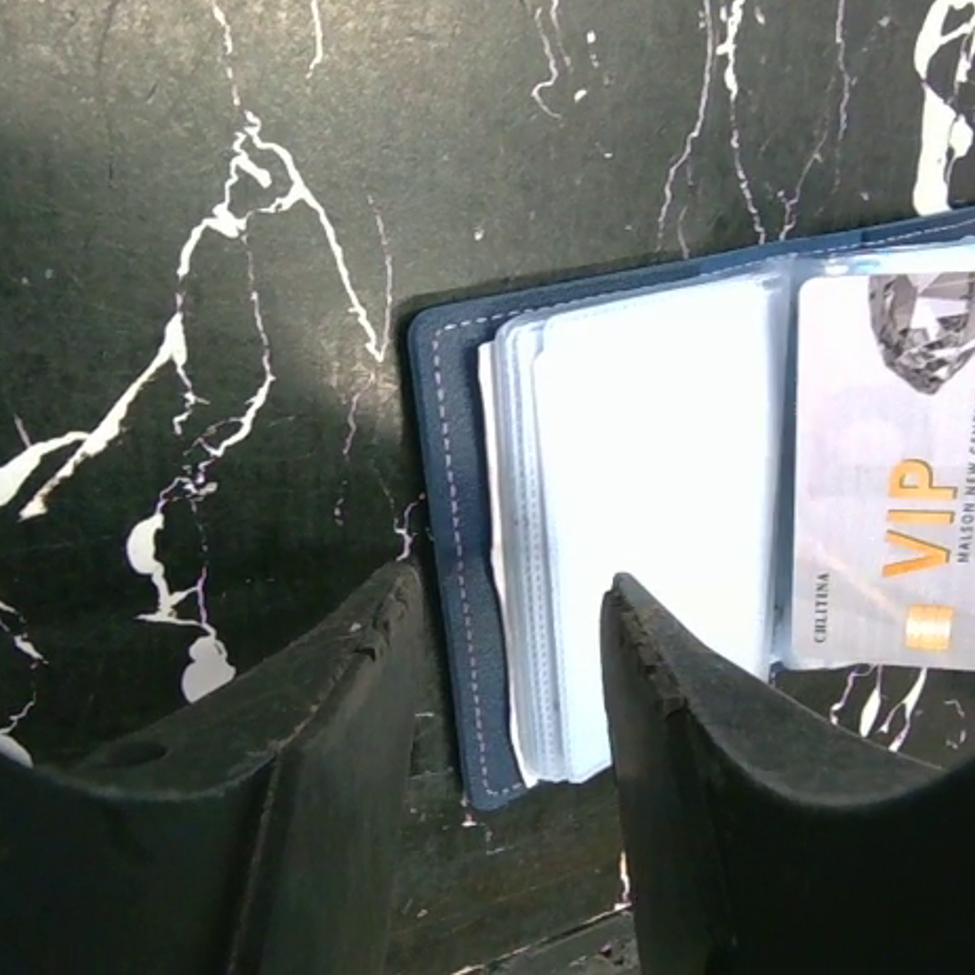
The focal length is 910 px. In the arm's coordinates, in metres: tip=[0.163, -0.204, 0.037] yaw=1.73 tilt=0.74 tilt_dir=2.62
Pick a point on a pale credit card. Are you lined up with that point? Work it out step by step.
Pale credit card: pixel (954, 363)
Going straight down, the gripper lands at: (460, 551)
Error right in the picture ~ 0.081 m
Error up in the picture ~ 0.033 m
Picture right, in the arm's axes = (cos(yaw), sin(yaw)) = (cos(1.73), sin(1.73)) = (-0.159, 0.987)
Picture up, in the arm's axes = (-sin(yaw), cos(yaw)) = (-0.987, -0.159)
Move = error right * picture right + error up * picture up = 0.081 * (-0.159, 0.987) + 0.033 * (-0.987, -0.159) = (-0.045, 0.075) m
Target = tip + move = (0.163, -0.204) + (-0.045, 0.075) = (0.118, -0.129) m
Distance to move = sqrt((-0.045)**2 + 0.075**2) = 0.087 m
Lined up (within 0.02 m)? 0.087 >= 0.02, so no
